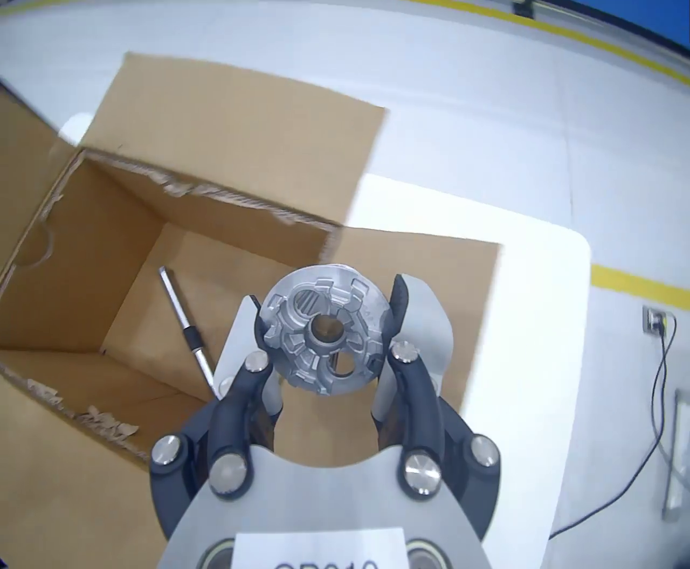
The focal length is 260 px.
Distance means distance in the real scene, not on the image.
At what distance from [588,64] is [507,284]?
204.1 centimetres

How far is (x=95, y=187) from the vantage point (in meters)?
0.294

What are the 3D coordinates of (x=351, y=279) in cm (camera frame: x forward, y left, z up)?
(11.4, -0.8, 0.3)

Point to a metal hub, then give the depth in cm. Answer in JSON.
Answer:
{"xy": [291, 307], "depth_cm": 11.3}

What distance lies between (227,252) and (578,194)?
1.498 meters

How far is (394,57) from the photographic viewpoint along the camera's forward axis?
4.349 ft

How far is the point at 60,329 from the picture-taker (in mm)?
312

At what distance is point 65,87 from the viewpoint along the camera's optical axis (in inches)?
52.32

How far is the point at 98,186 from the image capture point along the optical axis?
0.972 ft

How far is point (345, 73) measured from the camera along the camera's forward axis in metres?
1.301

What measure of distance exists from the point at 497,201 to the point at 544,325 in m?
0.929

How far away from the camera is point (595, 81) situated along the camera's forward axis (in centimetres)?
127.4

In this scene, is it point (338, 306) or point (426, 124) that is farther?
point (426, 124)

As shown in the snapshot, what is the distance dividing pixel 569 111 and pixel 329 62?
128.1cm

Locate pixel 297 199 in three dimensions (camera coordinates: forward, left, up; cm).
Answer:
(23.1, 3.1, 7.7)

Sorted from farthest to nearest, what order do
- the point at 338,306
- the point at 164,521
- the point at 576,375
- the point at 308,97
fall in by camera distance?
the point at 576,375
the point at 308,97
the point at 338,306
the point at 164,521

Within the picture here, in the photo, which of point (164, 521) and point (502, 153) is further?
point (502, 153)

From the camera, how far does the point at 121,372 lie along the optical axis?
1.100 feet
